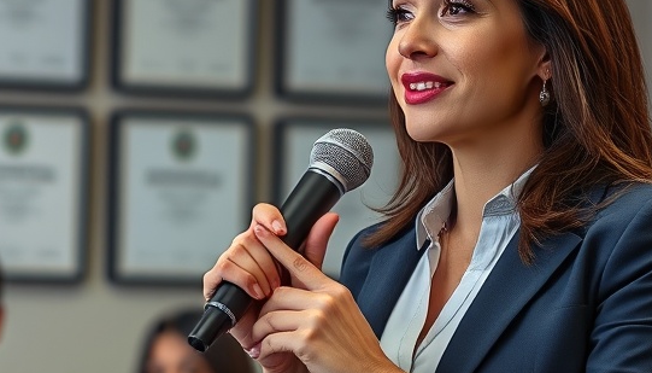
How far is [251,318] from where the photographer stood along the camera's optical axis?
1711mm

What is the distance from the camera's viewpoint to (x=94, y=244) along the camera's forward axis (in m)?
5.13

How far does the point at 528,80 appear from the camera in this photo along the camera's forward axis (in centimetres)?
188

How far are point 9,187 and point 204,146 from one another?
665mm

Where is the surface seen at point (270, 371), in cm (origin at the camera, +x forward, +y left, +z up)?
(181, 7, -22)

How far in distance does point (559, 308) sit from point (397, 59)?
1.26 feet

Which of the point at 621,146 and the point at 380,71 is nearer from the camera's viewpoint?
the point at 621,146

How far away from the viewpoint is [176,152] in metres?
5.15

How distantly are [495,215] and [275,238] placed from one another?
1.02 ft

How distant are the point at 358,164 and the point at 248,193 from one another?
331cm

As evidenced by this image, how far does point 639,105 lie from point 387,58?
32 cm

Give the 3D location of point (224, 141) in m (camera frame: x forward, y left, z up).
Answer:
(5.18, 0.35, 0.15)

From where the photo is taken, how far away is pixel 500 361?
1729 mm

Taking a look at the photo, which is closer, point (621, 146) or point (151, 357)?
point (621, 146)

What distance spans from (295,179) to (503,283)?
3.44 m

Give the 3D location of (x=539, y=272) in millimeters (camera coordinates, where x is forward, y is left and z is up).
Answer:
(1750, -249, -100)

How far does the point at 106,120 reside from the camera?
16.8ft

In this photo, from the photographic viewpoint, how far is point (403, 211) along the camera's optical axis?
204cm

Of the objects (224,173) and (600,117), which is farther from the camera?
(224,173)

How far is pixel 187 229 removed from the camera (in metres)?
5.16

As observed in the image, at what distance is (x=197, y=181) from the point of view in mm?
5171
